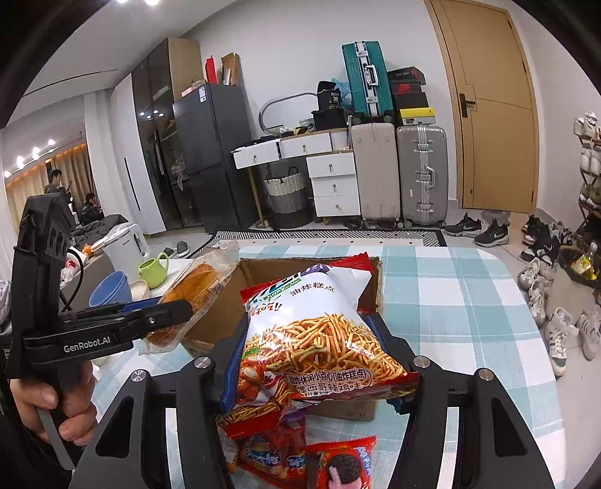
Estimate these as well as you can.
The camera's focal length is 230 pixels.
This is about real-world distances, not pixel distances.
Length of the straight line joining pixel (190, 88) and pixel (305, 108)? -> 1.12 meters
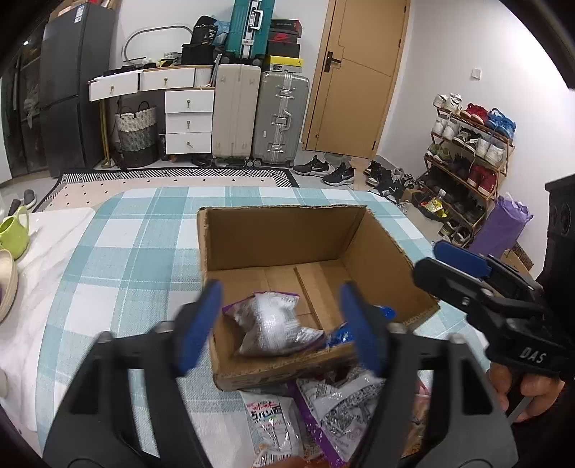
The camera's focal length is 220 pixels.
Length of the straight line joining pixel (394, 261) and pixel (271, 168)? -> 1.52 meters
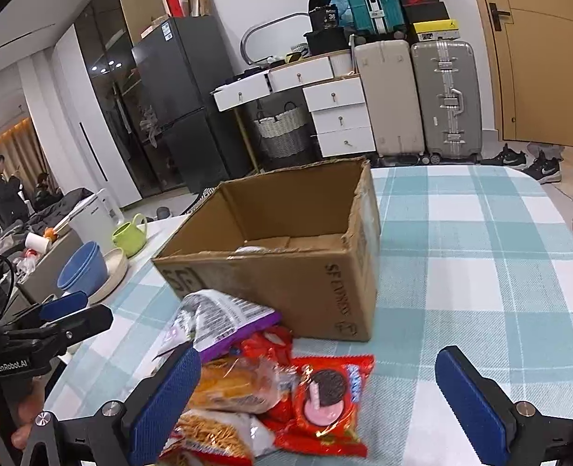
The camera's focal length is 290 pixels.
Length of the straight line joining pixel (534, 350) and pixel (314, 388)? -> 0.18 meters
